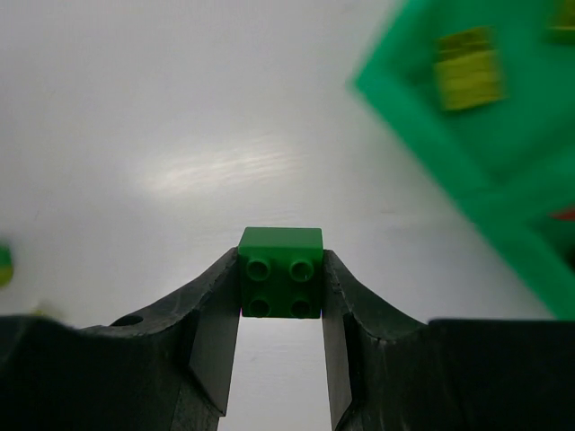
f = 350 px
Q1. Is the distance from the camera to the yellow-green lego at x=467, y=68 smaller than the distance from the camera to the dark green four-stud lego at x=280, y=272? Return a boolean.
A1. False

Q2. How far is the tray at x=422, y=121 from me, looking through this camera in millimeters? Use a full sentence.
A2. In camera coordinates, the tray at x=422, y=121 has a depth of 219mm.

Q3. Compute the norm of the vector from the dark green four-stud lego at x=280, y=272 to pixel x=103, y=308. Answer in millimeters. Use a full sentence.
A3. The straight-line distance between the dark green four-stud lego at x=280, y=272 and pixel x=103, y=308 is 271mm.

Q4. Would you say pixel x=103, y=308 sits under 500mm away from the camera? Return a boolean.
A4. True

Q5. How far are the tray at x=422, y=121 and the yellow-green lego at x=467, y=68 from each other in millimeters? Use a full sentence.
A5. A straight line from the tray at x=422, y=121 to the yellow-green lego at x=467, y=68 would be 51mm long.

